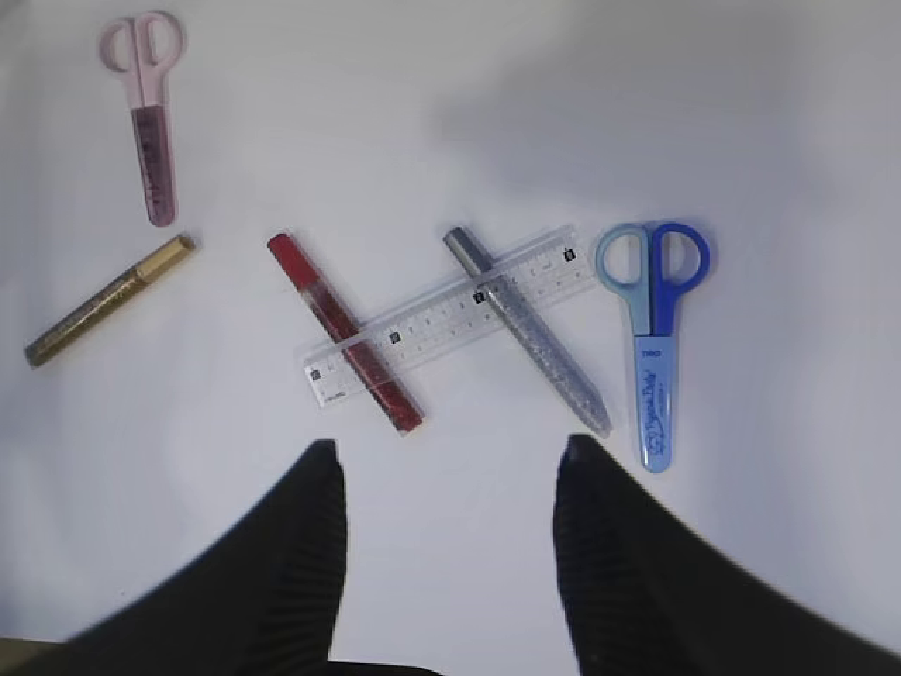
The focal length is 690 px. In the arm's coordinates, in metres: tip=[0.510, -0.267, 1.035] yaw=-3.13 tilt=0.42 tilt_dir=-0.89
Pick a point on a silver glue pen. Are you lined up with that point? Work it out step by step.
Silver glue pen: pixel (528, 331)
Spot straight below the gripper: (561, 313)
Error right in the picture: about -0.015 m
Error up in the picture: about -0.009 m
Picture right, in the arm's axes = (cos(yaw), sin(yaw)) = (cos(-3.13), sin(-3.13)) = (-1.000, -0.012)
Picture up, in the arm's axes = (-sin(yaw), cos(yaw)) = (0.012, -1.000)
Move = error right * picture right + error up * picture up = -0.015 * (-1.000, -0.012) + (-0.009) * (0.012, -1.000) = (0.015, 0.009) m
Goal = tip + move = (0.510, -0.267) + (0.015, 0.009) = (0.525, -0.258) m
Length of the move = sqrt(0.015^2 + 0.009^2) = 0.017 m
Lined up (within 0.02 m)? 0.017 < 0.02, so yes
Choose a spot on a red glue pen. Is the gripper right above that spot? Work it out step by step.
Red glue pen: pixel (345, 331)
Spot straight below the gripper: (561, 313)
Error right in the picture: about -0.115 m
Error up in the picture: about -0.012 m
Picture right, in the arm's axes = (cos(yaw), sin(yaw)) = (cos(-3.13), sin(-3.13)) = (-1.000, -0.012)
Picture up, in the arm's axes = (-sin(yaw), cos(yaw)) = (0.012, -1.000)
Move = error right * picture right + error up * picture up = -0.115 * (-1.000, -0.012) + (-0.012) * (0.012, -1.000) = (0.115, 0.013) m
Goal = tip + move = (0.510, -0.267) + (0.115, 0.013) = (0.625, -0.254) m
Length of the move = sqrt(0.115^2 + 0.013^2) = 0.116 m
Lined up (within 0.02 m)? 0.116 >= 0.02, so no
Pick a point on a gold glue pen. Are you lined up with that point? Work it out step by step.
Gold glue pen: pixel (106, 299)
Spot straight below the gripper: (561, 313)
Error right in the picture: about -0.267 m
Error up in the picture: about 0.002 m
Picture right, in the arm's axes = (cos(yaw), sin(yaw)) = (cos(-3.13), sin(-3.13)) = (-1.000, -0.012)
Picture up, in the arm's axes = (-sin(yaw), cos(yaw)) = (0.012, -1.000)
Move = error right * picture right + error up * picture up = -0.267 * (-1.000, -0.012) + 0.002 * (0.012, -1.000) = (0.267, 0.001) m
Goal = tip + move = (0.510, -0.267) + (0.267, 0.001) = (0.777, -0.266) m
Length of the move = sqrt(0.267^2 + 0.001^2) = 0.267 m
Lined up (within 0.02 m)? 0.267 >= 0.02, so no
